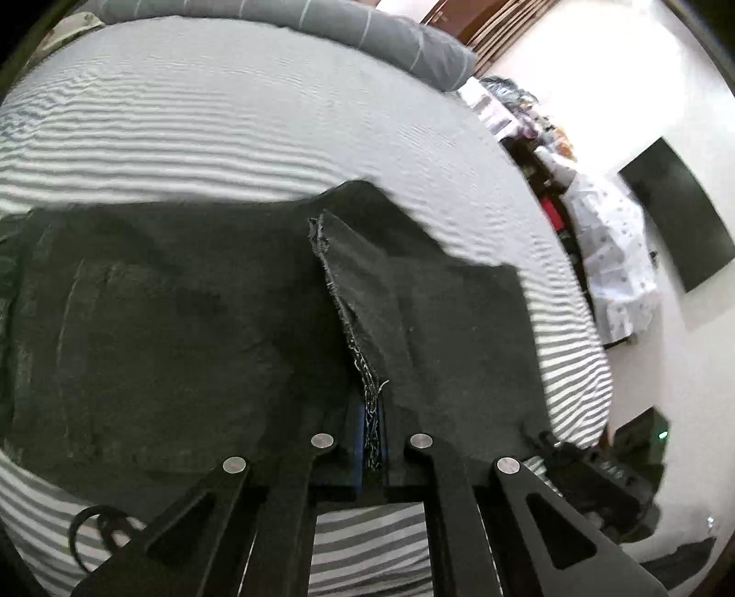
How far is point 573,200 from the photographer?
48.24 inches

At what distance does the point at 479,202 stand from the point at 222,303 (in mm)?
415

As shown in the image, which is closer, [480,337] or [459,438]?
[459,438]

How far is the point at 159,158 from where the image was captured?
166 millimetres

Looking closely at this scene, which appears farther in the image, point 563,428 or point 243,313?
point 563,428

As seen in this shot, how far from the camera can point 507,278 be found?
0.299 m

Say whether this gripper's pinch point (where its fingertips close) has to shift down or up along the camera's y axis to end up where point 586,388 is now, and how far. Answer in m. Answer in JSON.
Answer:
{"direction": "down", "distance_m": 0.108}

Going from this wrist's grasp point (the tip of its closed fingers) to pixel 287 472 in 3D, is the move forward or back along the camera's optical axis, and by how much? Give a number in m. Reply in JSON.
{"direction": "back", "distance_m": 0.069}

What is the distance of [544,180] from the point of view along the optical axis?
4.723ft

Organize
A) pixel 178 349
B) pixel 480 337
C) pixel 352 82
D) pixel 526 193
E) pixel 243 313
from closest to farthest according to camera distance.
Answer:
pixel 178 349 → pixel 243 313 → pixel 480 337 → pixel 352 82 → pixel 526 193

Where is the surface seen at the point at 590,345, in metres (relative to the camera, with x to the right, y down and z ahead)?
(0.487, 0.077, 0.477)

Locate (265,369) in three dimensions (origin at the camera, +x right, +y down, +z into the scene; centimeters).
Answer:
(-6.1, 3.5, 15.6)

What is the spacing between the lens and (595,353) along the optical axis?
0.490 meters

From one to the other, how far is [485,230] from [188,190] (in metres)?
0.374

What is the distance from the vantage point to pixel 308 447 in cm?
7.3

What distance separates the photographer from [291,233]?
0.646 ft

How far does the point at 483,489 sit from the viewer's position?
0.060 metres

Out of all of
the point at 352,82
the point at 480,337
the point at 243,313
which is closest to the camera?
the point at 243,313

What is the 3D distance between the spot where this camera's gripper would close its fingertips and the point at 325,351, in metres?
0.050

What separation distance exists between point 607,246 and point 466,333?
1.533 meters

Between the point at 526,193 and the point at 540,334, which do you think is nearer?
the point at 540,334

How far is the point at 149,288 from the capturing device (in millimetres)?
131

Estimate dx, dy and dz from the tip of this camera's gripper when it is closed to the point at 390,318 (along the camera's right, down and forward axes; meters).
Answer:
(0.016, -0.029, 0.064)

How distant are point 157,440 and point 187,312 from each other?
0.255 ft

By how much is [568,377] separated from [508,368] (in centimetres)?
21.6

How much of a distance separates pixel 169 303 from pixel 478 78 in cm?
305.4

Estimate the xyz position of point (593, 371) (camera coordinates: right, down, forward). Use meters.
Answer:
(0.468, 0.127, 0.440)
